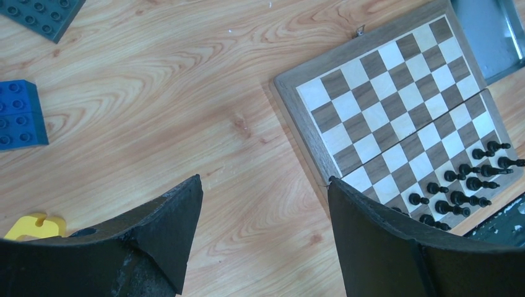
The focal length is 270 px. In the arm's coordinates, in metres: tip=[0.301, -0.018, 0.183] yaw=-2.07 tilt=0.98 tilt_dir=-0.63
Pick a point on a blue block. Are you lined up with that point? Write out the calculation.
Blue block: pixel (22, 115)
Spot straight below the gripper: (236, 175)
Gap right in the picture ≈ -0.209 m
Gap up in the picture ≈ 0.057 m
Picture right, in the arm's axes = (cos(yaw), sin(yaw)) = (cos(-2.07), sin(-2.07)) = (-0.479, -0.878)
Picture up, in the arm's axes = (-sin(yaw), cos(yaw)) = (0.878, -0.479)
Move = gap right × picture right + gap up × picture up = -0.209 × (-0.479, -0.878) + 0.057 × (0.878, -0.479) = (0.150, 0.156) m
New position = tip + move = (0.301, -0.018) + (0.150, 0.156) = (0.451, 0.138) m
Distance to move = √(0.150² + 0.156²) = 0.216 m
Lined up (within 0.02 m)? 0.216 ≥ 0.02, so no
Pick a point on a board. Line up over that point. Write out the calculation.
Board: pixel (402, 105)
Spot straight below the gripper: (236, 175)
Gap right in the picture ≈ 0.212 m
Gap up in the picture ≈ 0.093 m
Picture right, in the arm's axes = (cos(yaw), sin(yaw)) = (cos(-2.07), sin(-2.07)) = (-0.479, -0.878)
Picture up, in the arm's axes = (-sin(yaw), cos(yaw)) = (0.878, -0.479)
Move = gap right × picture right + gap up × picture up = 0.212 × (-0.479, -0.878) + 0.093 × (0.878, -0.479) = (-0.020, -0.231) m
New position = tip + move = (0.301, -0.018) + (-0.020, -0.231) = (0.281, -0.249) m
Distance to move = √((-0.020)² + (-0.231)²) = 0.232 m
Lined up before moving (within 0.02 m)? 0.232 ≥ 0.02, so no
